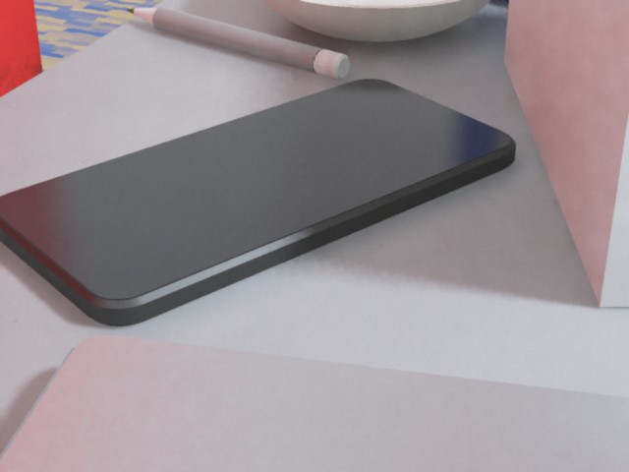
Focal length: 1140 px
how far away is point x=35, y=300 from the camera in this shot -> 30.9 centimeters.
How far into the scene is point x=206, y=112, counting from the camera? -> 41.7 centimeters.
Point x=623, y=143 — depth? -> 28.1 centimeters.
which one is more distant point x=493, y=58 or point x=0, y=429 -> Point x=493, y=58.
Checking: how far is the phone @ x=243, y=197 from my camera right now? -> 34.2 centimeters.
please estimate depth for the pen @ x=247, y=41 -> 46.0 centimeters.
